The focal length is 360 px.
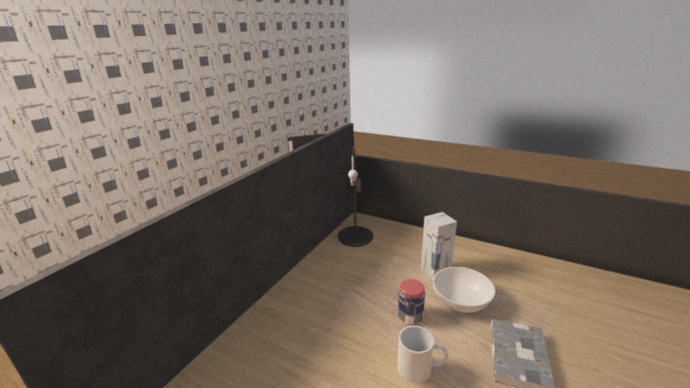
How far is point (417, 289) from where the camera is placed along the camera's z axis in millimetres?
980

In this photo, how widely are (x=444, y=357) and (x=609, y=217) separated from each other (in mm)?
754

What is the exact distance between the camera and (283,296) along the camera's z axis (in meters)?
1.128

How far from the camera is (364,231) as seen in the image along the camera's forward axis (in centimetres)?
143.9

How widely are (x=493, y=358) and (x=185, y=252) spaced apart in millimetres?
789

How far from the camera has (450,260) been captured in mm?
1172

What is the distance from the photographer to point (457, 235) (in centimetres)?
143.8

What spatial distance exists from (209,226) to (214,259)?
0.096m

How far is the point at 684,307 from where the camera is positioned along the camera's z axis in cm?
103.5

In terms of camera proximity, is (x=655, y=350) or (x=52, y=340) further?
(x=655, y=350)

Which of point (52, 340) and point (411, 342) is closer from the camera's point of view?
point (52, 340)

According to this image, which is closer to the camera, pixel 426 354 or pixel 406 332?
pixel 426 354

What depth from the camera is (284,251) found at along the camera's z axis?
3.908ft

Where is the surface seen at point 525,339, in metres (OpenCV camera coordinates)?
(0.461, 0.373, 0.914)

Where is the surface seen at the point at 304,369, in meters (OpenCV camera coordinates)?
(-0.100, 0.434, 0.883)

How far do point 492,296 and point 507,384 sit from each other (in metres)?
0.253

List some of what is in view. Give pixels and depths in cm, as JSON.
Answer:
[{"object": "mug", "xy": [417, 362], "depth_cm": 81.2}, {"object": "bowl", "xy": [463, 289], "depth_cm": 112.2}, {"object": "book", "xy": [520, 356], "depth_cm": 87.1}, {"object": "jar", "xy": [411, 301], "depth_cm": 96.7}]

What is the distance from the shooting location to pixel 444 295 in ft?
3.607
